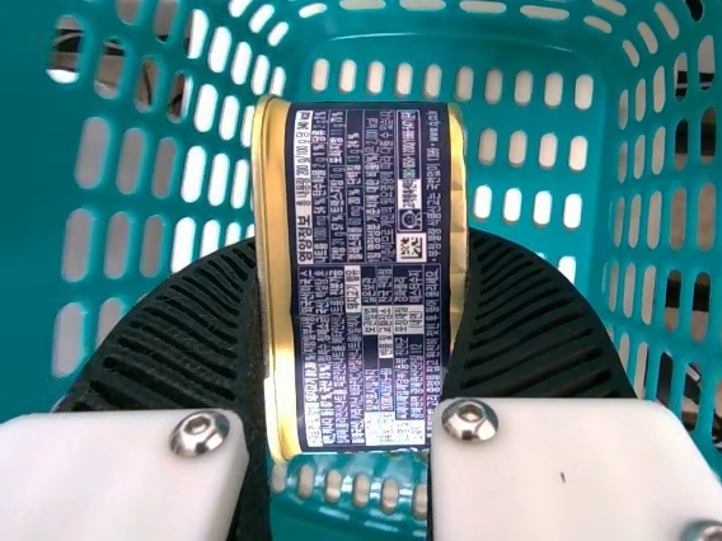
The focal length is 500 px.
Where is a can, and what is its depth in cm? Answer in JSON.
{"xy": [360, 182], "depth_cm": 11.2}
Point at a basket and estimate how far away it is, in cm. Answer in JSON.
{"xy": [626, 71], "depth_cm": 27.5}
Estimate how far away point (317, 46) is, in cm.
31.2
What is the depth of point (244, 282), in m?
0.110
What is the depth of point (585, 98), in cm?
29.9
